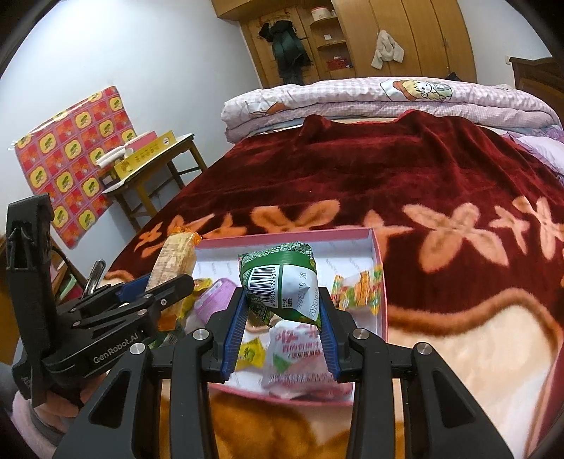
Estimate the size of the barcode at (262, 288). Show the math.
Real span ≈ 1.8 cm
Edge pixels: (262, 267), (262, 301)
Span in the image = 301 − 267 = 34 px
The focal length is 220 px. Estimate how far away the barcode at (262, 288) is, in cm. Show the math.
Depth = focal length × real span / span in the image = 220 × 1.8 / 34 = 11.6 cm
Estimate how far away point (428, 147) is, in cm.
40.9
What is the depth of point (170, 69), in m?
1.348
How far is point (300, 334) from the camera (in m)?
0.162
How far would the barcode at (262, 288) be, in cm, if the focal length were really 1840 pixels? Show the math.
Depth = focal length × real span / span in the image = 1840 × 1.8 / 34 = 97.4 cm
